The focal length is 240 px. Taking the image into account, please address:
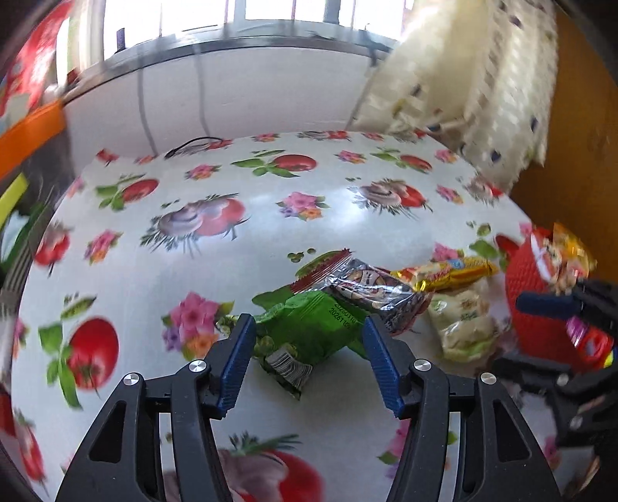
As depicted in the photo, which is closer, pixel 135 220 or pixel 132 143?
pixel 135 220

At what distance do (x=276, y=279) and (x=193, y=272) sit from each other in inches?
2.83

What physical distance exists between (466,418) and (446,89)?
727 mm

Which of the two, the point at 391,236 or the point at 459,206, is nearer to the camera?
the point at 391,236

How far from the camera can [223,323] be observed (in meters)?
0.16

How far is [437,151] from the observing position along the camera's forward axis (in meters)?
0.45

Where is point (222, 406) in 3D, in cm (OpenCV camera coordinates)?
(-2.8, 4.8, 6.4)

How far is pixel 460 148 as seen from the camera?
1.797ft

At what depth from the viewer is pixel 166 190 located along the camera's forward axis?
0.897 ft

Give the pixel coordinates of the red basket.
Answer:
(539, 331)

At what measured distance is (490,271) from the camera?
0.19 m

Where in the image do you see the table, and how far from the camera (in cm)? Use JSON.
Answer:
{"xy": [155, 270], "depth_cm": 18.3}

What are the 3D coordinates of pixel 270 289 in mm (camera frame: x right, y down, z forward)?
(-28, 23, 181)

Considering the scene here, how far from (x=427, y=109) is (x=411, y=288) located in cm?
61.8

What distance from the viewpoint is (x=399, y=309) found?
0.14 meters

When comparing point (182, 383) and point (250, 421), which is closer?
point (182, 383)

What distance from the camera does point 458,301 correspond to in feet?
0.52

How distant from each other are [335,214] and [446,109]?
500mm

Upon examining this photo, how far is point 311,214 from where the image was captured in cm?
25.0
